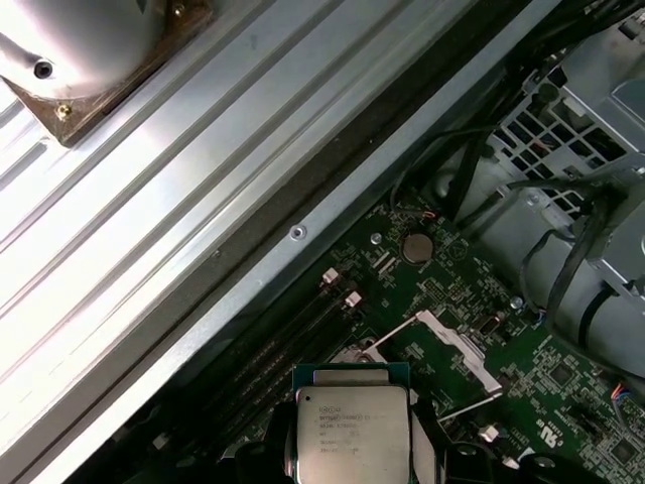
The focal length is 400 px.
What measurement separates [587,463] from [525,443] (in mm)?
39

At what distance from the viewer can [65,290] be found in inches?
11.61

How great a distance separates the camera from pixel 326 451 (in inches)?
5.80

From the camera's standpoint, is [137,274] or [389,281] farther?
[137,274]

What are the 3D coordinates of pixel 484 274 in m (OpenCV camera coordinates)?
(0.108, 0.018, 0.264)

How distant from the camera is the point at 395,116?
124 mm

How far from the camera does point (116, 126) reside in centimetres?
30.6

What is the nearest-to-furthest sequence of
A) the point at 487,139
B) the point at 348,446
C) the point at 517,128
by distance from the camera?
the point at 348,446 < the point at 517,128 < the point at 487,139

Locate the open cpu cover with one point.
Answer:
(459, 348)

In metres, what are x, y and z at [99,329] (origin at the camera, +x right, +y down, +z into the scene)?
(-0.162, 0.059, 0.290)

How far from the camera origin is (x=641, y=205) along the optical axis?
0.185 meters

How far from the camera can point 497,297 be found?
0.262 meters

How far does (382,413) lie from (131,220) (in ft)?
0.780

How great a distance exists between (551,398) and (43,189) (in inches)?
15.39

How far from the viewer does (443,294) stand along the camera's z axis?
0.263 meters

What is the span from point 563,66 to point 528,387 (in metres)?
0.190

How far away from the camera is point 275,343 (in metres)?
0.262

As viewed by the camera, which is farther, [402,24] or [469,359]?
[402,24]
